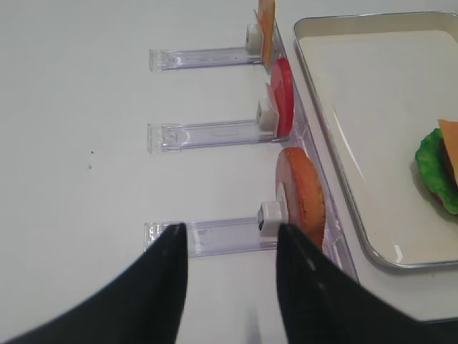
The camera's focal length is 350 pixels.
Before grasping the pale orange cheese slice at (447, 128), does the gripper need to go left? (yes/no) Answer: No
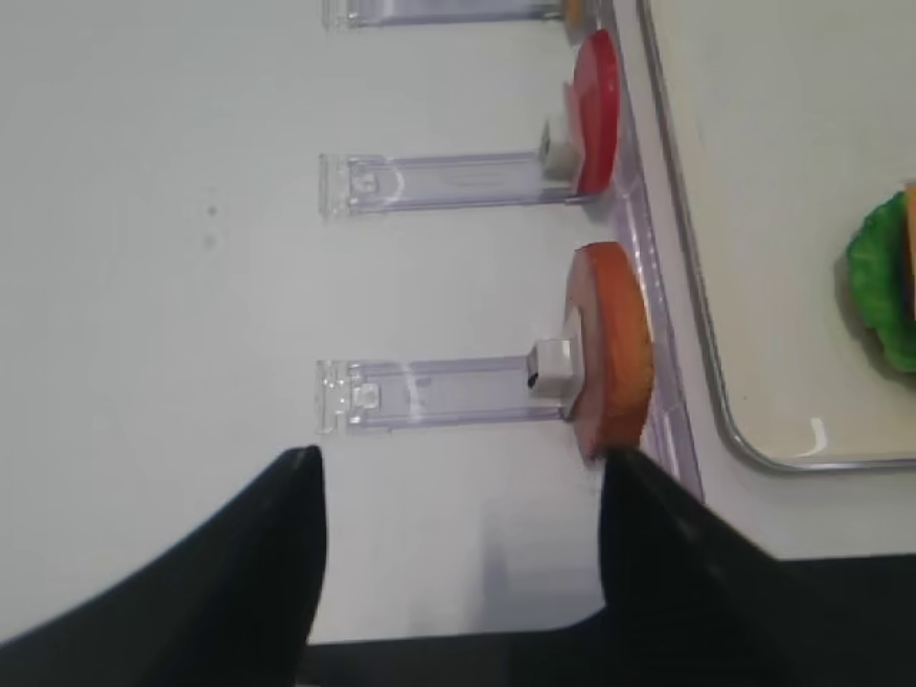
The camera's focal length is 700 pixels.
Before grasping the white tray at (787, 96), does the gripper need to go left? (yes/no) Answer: No
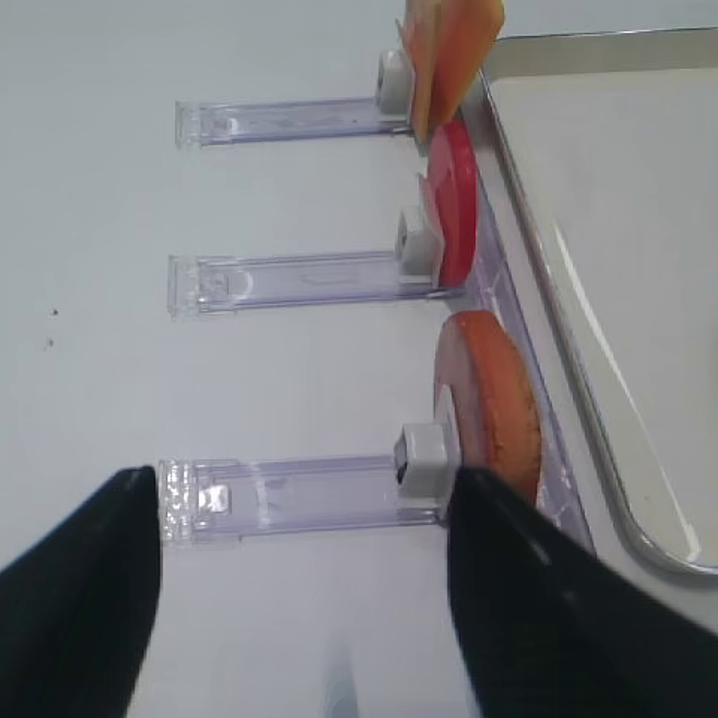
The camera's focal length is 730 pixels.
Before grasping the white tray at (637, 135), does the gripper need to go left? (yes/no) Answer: No
